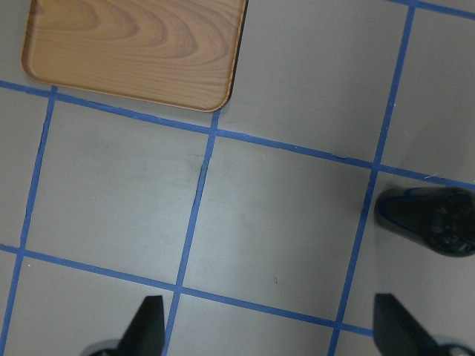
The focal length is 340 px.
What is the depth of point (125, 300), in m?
0.512
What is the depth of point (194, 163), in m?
0.504
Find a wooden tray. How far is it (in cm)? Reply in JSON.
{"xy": [160, 51], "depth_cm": 49.9}
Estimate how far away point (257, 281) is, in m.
0.507
